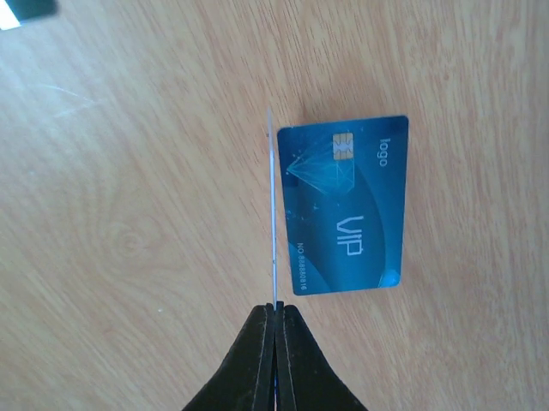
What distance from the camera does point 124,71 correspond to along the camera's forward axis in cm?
12.8

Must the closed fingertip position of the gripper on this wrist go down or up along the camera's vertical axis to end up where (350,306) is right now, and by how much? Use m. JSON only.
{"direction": "down", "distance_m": 0.019}

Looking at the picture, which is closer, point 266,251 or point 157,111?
point 157,111

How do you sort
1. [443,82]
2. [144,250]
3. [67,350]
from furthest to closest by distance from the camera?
[67,350]
[144,250]
[443,82]

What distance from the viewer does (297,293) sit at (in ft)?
0.554

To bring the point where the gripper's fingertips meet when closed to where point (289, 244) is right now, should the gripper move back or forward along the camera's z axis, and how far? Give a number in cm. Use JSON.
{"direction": "forward", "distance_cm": 6.3}

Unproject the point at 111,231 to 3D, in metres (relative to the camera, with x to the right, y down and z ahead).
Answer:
(-0.074, 0.013, 0.155)

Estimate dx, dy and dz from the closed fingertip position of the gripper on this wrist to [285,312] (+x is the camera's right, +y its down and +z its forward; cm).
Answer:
(0.3, -0.6, -0.9)

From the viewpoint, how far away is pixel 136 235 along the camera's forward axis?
0.513 ft

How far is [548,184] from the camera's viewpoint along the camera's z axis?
0.148 m

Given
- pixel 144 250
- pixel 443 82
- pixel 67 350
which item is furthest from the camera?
pixel 67 350

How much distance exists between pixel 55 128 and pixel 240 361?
12.5 cm

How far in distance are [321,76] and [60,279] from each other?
155 millimetres

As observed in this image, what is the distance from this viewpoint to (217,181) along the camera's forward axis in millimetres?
146

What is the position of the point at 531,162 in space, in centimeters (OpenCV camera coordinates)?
(11.2, -1.8, 14.4)

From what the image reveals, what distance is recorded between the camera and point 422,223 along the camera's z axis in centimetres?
15.5

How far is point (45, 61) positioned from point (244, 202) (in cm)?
9.4

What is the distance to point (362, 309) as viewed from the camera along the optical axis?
0.574 feet

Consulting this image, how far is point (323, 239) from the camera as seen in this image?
157 mm

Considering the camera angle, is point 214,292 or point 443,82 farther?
point 214,292

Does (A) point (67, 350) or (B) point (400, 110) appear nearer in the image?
(B) point (400, 110)

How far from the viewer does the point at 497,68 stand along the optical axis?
128mm

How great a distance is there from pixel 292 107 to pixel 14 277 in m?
0.158

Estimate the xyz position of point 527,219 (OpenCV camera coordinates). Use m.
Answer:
(0.119, 0.008, 0.155)

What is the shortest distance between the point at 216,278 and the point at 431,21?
0.464 ft

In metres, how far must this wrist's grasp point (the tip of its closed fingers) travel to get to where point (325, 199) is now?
0.068
